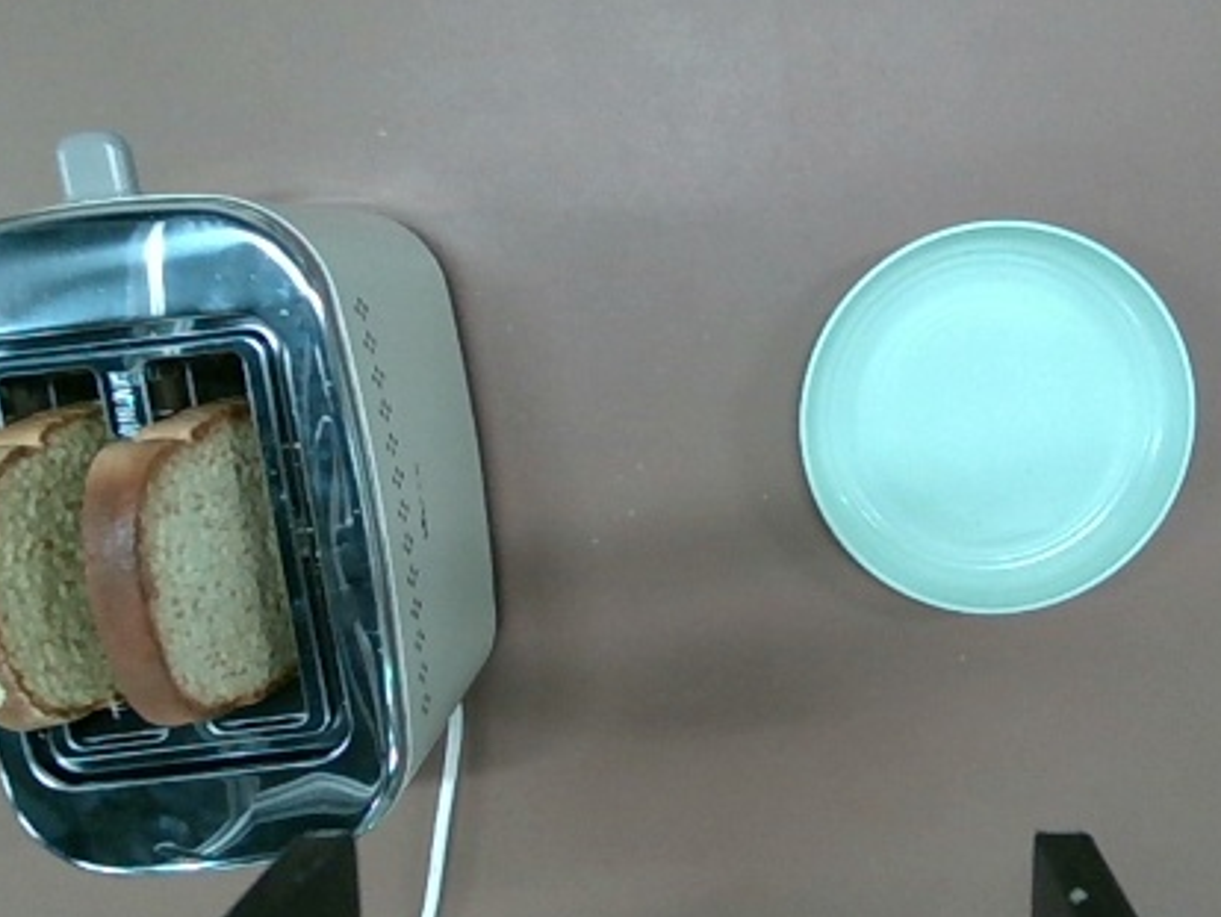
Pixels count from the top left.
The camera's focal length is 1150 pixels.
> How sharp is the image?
Slightly soft and grainy.
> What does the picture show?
A toaster holding two slices of bread sits on a brownish surface, with an empty pale green plate to its right and dark gripper tips at the bottom edge.
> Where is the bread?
The bread is in the slots of the toaster.
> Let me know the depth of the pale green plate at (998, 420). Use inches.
23.2
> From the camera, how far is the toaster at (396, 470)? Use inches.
17.4
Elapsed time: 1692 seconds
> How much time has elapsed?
1692 seconds have elapsed.
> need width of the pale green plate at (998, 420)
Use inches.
7.9
